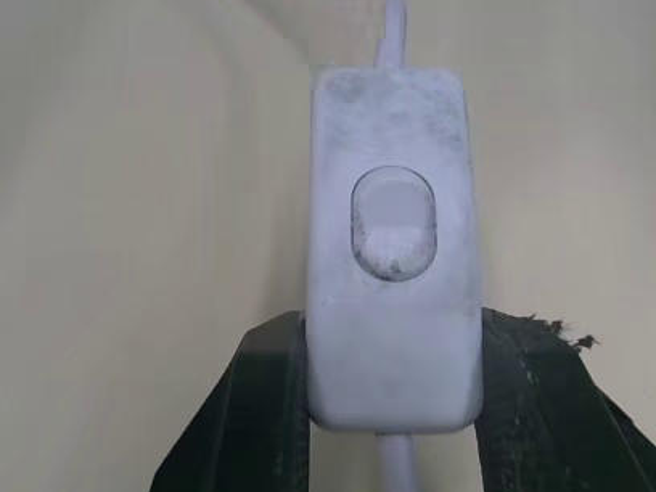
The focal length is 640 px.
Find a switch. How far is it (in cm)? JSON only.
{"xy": [394, 267], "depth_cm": 8.2}
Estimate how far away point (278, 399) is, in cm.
7.0
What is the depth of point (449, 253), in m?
0.08
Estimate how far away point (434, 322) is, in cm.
8.0
